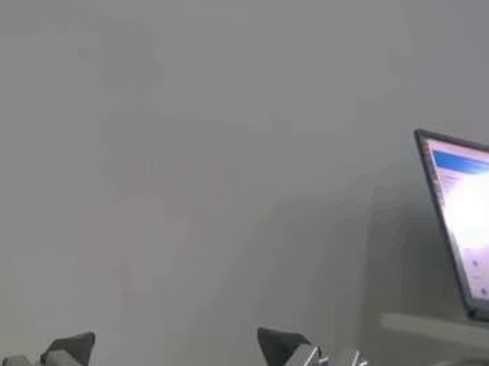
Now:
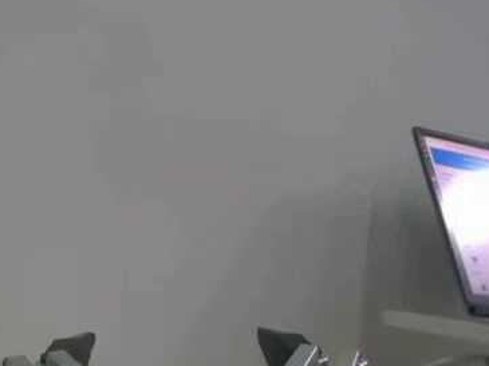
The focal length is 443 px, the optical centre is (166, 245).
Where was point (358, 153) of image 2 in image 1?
[360, 155]
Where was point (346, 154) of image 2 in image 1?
[348, 156]
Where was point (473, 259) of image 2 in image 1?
[474, 263]
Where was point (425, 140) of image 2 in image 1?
[427, 142]
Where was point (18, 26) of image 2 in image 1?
[21, 25]
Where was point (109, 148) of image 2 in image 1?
[110, 147]
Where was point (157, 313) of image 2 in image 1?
[157, 312]
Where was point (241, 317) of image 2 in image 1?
[241, 317]
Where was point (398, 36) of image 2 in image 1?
[402, 39]
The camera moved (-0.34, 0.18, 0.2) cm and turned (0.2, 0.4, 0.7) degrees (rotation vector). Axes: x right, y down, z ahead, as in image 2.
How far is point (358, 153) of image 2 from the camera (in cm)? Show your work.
Same point in image 1: (360, 155)
Lens distortion: small
Without the rotation = (360, 155) rotated by (-0.2, -0.4, -0.7) degrees = (355, 155)
Disparity in x = 355 - 358 = -3 px, too small to triangulate
Estimated depth ≈ 64.7 cm
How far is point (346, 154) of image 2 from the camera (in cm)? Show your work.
Same point in image 1: (348, 156)
Lens distortion: small
Without the rotation = (348, 156) rotated by (-0.2, -0.4, -0.7) degrees = (343, 156)
Disparity in x = 343 - 346 = -3 px, too small to triangulate
Estimated depth ≈ 64.1 cm
